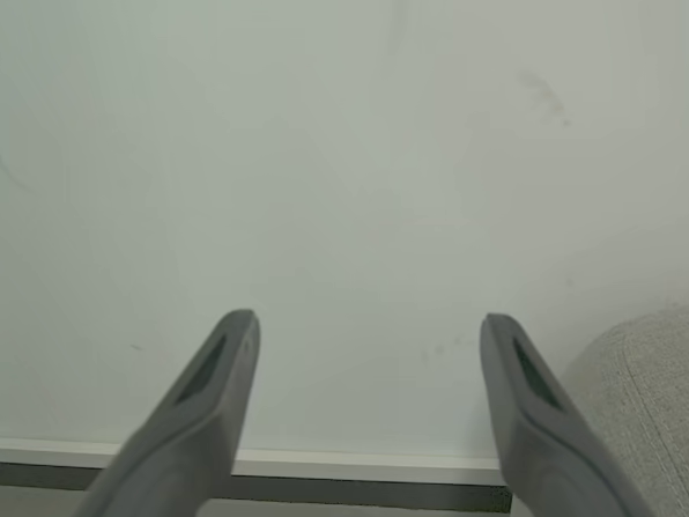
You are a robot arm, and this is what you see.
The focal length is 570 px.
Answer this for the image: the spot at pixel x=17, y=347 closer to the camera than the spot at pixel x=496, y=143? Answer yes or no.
No.

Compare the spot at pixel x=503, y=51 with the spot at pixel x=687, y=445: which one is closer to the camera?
The spot at pixel x=687, y=445.

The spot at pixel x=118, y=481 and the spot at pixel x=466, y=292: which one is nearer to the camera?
The spot at pixel x=118, y=481.

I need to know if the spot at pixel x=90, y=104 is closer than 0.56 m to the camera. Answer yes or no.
Yes.

